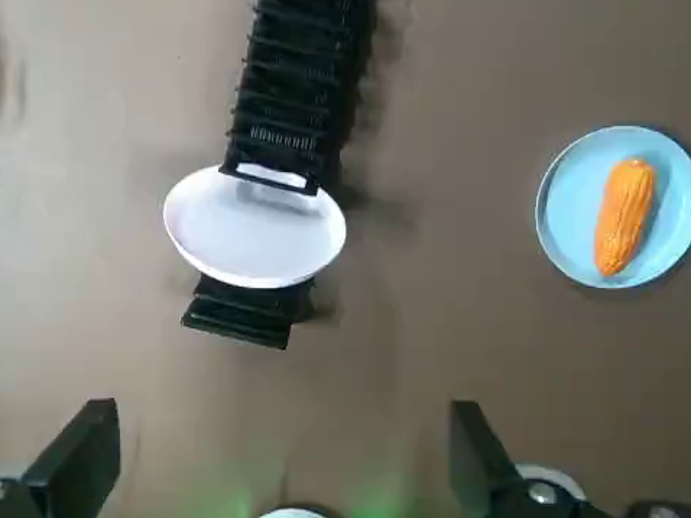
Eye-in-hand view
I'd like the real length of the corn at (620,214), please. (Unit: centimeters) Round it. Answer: 13 centimeters.
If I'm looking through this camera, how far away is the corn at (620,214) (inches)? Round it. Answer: 24 inches.
